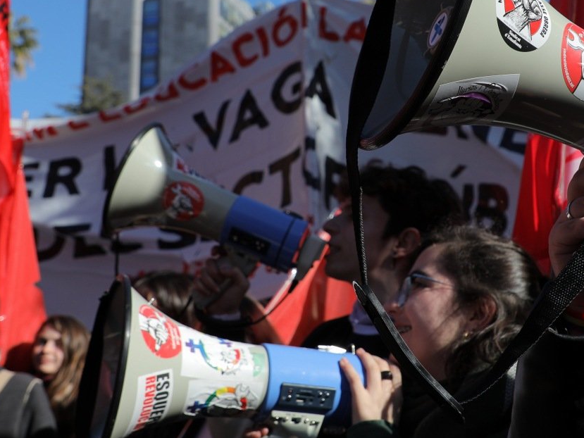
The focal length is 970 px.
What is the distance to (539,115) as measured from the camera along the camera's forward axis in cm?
115

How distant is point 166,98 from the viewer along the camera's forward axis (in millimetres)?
5026

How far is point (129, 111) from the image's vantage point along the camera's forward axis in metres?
5.16

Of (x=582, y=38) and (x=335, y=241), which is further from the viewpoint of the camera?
(x=335, y=241)

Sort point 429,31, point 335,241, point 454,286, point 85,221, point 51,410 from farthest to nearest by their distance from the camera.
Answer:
point 85,221 → point 51,410 → point 335,241 → point 454,286 → point 429,31

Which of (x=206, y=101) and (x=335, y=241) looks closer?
(x=335, y=241)

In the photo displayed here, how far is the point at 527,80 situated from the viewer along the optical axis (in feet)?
3.63

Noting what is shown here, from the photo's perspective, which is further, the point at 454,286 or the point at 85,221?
the point at 85,221

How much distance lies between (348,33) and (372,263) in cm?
191

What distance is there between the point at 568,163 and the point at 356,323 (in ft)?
3.17

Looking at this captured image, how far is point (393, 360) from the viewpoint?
241 centimetres

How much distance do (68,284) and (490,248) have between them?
144 inches

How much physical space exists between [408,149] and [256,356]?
2609mm

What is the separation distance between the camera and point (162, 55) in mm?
70090

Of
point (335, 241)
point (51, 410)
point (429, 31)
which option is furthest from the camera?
point (51, 410)

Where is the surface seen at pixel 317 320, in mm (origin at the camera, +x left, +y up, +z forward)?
(-107, -411, 3997)

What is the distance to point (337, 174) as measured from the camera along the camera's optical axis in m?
4.46

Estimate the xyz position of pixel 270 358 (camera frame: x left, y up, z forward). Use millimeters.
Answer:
(43, -294, 2101)

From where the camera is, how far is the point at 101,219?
516 cm

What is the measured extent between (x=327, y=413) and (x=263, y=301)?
2309 mm

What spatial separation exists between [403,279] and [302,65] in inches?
76.4

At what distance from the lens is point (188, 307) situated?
138 inches

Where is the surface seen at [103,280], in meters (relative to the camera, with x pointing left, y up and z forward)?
(0.99, -0.32, 5.33)
